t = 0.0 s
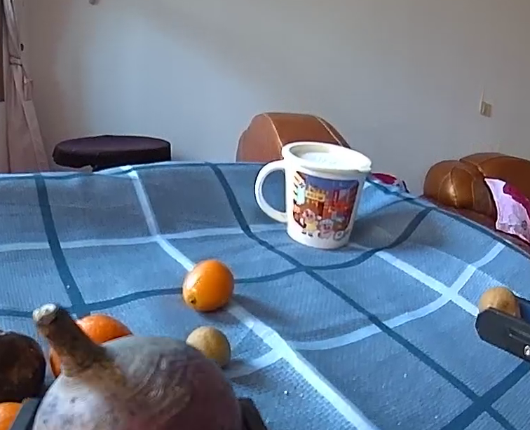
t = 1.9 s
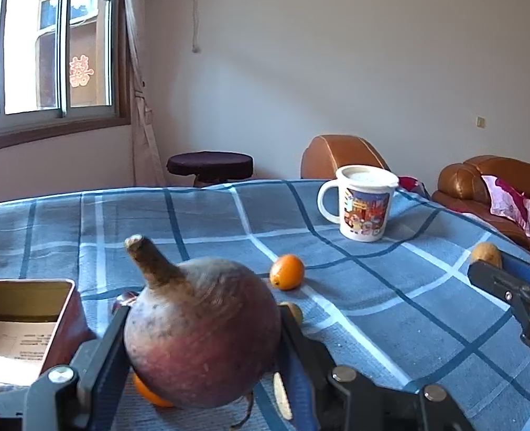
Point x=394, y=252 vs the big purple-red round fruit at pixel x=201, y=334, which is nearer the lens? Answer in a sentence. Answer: The big purple-red round fruit at pixel x=201, y=334 is nearer the lens.
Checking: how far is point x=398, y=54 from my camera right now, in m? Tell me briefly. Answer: Approximately 2.26 m.
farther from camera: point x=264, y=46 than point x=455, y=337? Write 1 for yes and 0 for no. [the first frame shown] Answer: 1
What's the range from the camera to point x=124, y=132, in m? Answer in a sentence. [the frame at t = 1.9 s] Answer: It's about 2.18 m away.
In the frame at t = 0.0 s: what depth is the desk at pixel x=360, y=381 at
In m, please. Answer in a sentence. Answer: The desk at pixel x=360, y=381 sits about 0.25 m away.
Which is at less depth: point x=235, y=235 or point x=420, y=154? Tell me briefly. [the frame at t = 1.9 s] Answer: Going with point x=235, y=235.
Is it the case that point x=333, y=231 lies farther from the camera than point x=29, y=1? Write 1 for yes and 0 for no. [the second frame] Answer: 0
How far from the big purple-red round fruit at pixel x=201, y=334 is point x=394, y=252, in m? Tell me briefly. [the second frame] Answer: About 0.42 m, straight-line.
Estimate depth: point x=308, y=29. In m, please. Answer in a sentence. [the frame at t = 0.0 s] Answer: It's roughly 2.42 m from the lens.
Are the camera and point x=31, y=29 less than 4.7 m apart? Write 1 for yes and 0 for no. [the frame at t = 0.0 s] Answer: 1
